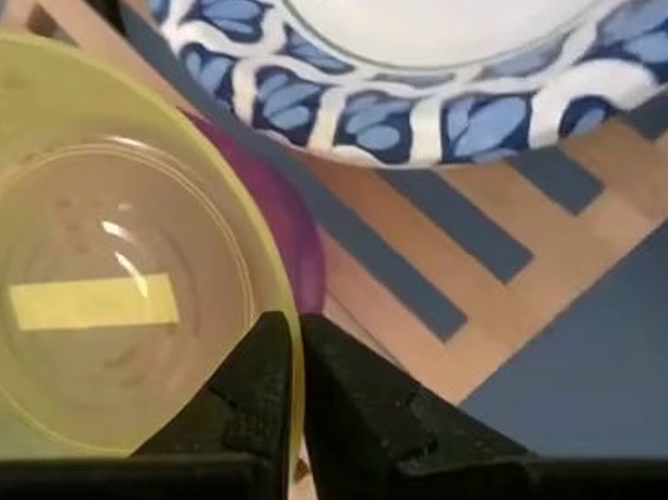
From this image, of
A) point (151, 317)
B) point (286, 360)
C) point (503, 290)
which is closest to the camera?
point (286, 360)

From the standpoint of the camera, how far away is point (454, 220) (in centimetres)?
19.2

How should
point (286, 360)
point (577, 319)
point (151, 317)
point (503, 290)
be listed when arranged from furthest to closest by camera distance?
point (577, 319) → point (503, 290) → point (151, 317) → point (286, 360)

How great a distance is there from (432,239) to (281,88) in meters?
0.068

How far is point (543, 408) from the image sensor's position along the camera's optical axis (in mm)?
347

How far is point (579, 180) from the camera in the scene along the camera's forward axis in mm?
179

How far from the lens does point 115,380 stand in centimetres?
14.8

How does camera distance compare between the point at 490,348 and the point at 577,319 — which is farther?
the point at 577,319

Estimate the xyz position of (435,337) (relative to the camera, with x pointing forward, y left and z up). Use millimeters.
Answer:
(196, -32, -28)

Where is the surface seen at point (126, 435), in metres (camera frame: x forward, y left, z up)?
(0.149, 0.054, -0.049)

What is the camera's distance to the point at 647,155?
0.566 ft

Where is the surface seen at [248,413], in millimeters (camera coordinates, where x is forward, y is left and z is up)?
(67, 10, -19)

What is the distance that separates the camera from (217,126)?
0.217m

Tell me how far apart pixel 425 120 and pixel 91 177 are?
0.084 meters

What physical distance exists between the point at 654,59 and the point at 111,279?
133 millimetres

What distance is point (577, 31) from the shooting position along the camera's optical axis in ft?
0.521

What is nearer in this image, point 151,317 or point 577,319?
point 151,317

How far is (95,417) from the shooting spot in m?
0.149

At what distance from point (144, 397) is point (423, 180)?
0.353 feet

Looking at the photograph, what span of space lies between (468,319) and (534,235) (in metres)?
0.032

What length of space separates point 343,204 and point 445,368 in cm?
6.2

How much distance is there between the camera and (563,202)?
7.13 inches

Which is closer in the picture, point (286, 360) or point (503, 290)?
point (286, 360)
